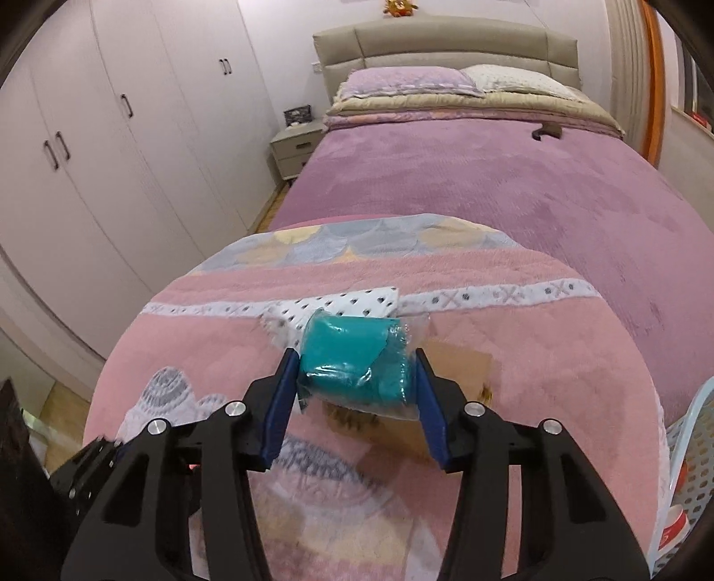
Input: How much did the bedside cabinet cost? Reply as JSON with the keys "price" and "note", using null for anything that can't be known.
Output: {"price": null, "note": "The photo doesn't show what the bedside cabinet cost, so I can't tell."}
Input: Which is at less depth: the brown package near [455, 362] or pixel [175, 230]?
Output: The brown package near [455, 362] is closest.
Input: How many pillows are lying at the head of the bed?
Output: Two pillows
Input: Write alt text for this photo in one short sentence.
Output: A black and blue gripper holds a teal item in clear wrapping in a bedroom with a large bed and white wardrobes.
